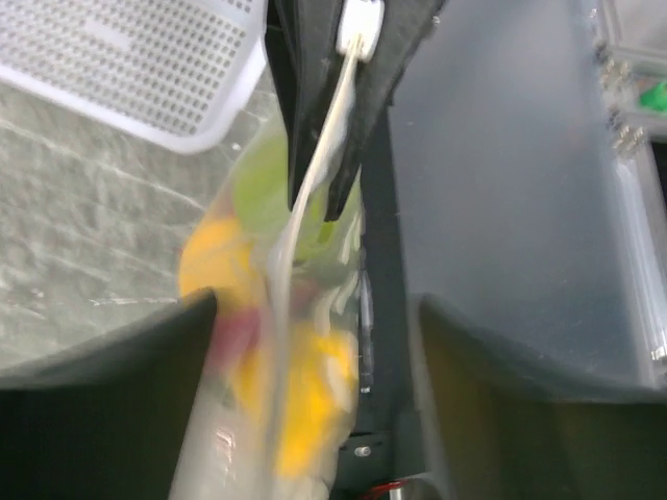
- Which of the two, the spot at (133, 314) or the spot at (225, 61), is further from the camera?
- That's the spot at (225, 61).
